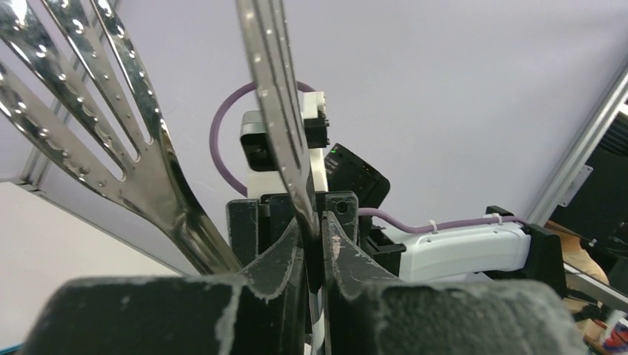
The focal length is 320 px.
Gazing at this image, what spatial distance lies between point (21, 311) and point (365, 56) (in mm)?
689

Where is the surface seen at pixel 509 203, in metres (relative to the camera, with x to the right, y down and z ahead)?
(0.410, 0.054, 0.683)

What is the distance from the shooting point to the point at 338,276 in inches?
2.98

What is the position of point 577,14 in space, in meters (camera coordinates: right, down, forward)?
(0.514, -0.328, 0.631)

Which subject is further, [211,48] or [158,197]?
[211,48]

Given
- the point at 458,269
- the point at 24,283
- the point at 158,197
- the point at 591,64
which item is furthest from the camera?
the point at 591,64

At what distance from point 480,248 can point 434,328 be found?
1.300 ft

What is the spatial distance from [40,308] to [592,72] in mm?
1032

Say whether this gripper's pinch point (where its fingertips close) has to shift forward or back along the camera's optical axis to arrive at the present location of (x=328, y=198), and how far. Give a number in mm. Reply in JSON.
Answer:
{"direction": "forward", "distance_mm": 64}

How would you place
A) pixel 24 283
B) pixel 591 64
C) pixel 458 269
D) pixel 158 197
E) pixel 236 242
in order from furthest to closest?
1. pixel 591 64
2. pixel 24 283
3. pixel 458 269
4. pixel 236 242
5. pixel 158 197

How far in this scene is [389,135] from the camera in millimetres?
678

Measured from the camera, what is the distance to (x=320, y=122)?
8.87 inches

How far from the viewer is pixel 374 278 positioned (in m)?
0.074

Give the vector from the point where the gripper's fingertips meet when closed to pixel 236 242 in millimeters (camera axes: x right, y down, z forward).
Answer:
(-52, 23, 59)

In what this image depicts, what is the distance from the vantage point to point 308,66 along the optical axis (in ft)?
2.199

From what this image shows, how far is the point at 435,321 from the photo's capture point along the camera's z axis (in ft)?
0.101

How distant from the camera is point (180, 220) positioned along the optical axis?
12.7 cm

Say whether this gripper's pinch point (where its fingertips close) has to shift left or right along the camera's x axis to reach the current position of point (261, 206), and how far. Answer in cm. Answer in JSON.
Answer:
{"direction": "left", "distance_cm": 3.8}

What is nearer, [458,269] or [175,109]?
[458,269]

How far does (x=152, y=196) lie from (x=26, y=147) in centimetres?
80.5

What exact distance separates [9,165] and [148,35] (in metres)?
0.398

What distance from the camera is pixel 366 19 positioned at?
652 millimetres

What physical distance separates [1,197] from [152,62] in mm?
382

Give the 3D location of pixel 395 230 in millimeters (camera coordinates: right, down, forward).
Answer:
(90, 61, 376)

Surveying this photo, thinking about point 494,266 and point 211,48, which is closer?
point 494,266

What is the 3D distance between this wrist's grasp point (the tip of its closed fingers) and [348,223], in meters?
0.064

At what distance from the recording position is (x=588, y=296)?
755mm
